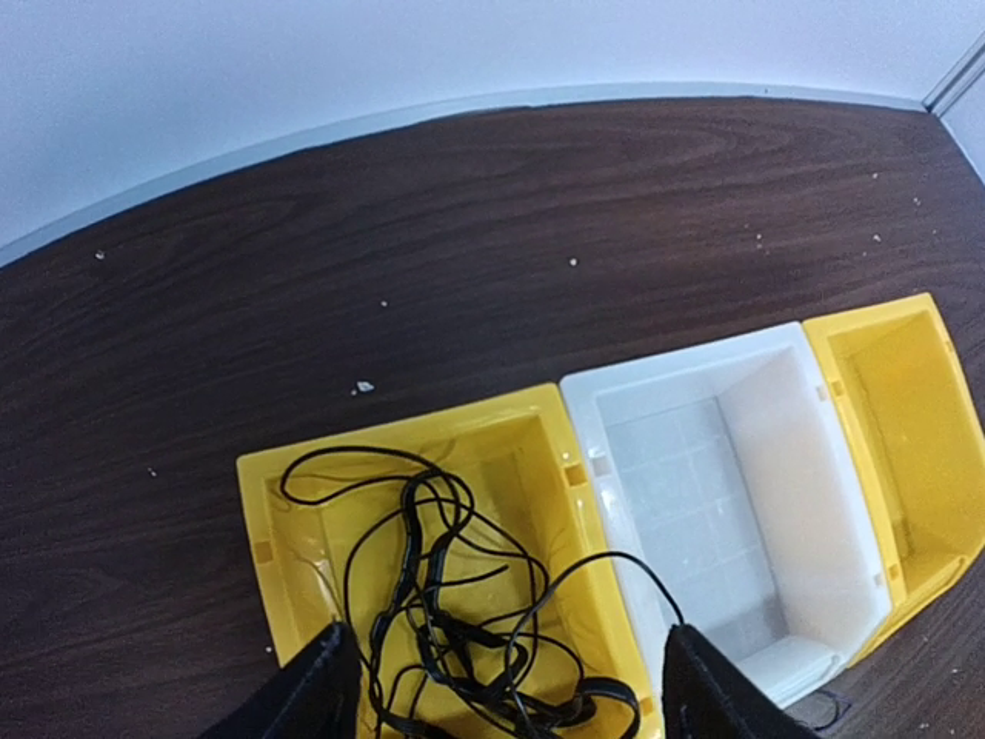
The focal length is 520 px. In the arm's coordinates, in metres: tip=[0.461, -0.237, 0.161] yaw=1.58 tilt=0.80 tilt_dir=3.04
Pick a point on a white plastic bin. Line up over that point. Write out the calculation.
White plastic bin: pixel (713, 442)
Going straight down, the gripper lands at: (475, 608)
Gap right in the picture ≈ 0.129 m
Gap up in the picture ≈ 0.084 m
Picture right, in the arm's axes = (cos(yaw), sin(yaw)) = (cos(1.58), sin(1.58)) = (-0.009, 1.000)
Picture up, in the arm's axes = (-sin(yaw), cos(yaw)) = (-1.000, -0.009)
Move = gap right × picture right + gap up × picture up = 0.129 × (-0.009, 1.000) + 0.084 × (-1.000, -0.009) = (-0.085, 0.128) m
Target = tip + move = (0.461, -0.237) + (-0.085, 0.128) = (0.376, -0.109) m
Length of the move = √((-0.085)² + 0.128²) = 0.154 m
Lined up before the move (within 0.02 m)? 0.154 ≥ 0.02, so no
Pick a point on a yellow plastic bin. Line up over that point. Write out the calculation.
Yellow plastic bin: pixel (890, 368)
Going straight down, the gripper lands at: (475, 608)
Gap right in the picture ≈ 0.254 m
Gap up in the picture ≈ 0.124 m
Picture right, in the arm's axes = (cos(yaw), sin(yaw)) = (cos(1.58), sin(1.58)) = (-0.009, 1.000)
Picture up, in the arm's axes = (-sin(yaw), cos(yaw)) = (-1.000, -0.009)
Move = gap right × picture right + gap up × picture up = 0.254 × (-0.009, 1.000) + 0.124 × (-1.000, -0.009) = (-0.126, 0.253) m
Target = tip + move = (0.461, -0.237) + (-0.126, 0.253) = (0.335, 0.016) m
Length of the move = √((-0.126)² + 0.253²) = 0.283 m
Lined up before the move (within 0.02 m)? 0.283 ≥ 0.02, so no
